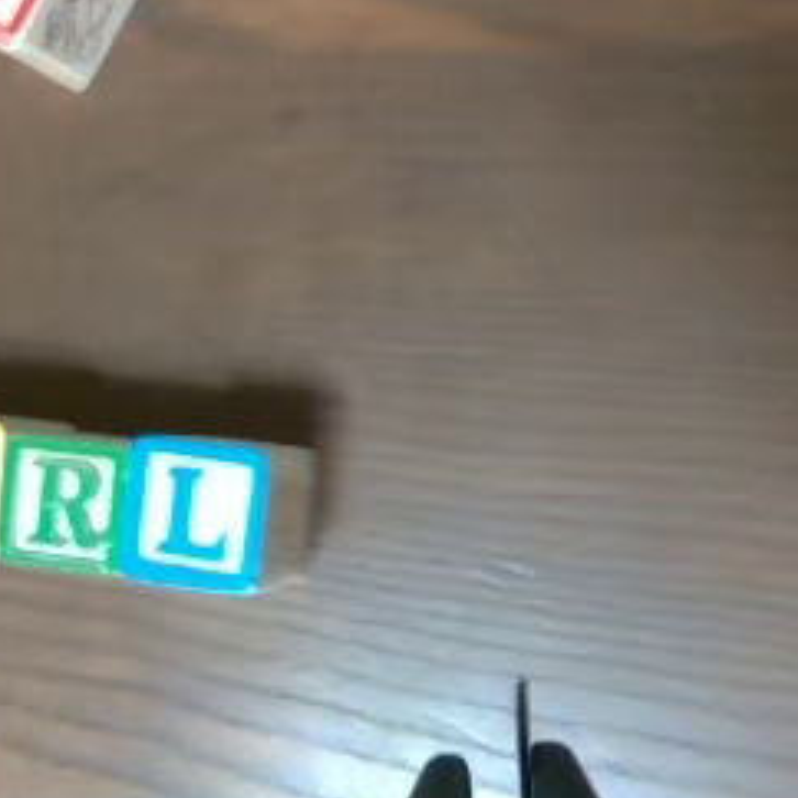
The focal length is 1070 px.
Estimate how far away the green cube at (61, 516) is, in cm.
22.7
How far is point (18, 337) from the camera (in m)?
0.26
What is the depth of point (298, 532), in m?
0.24
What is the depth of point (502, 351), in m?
0.24
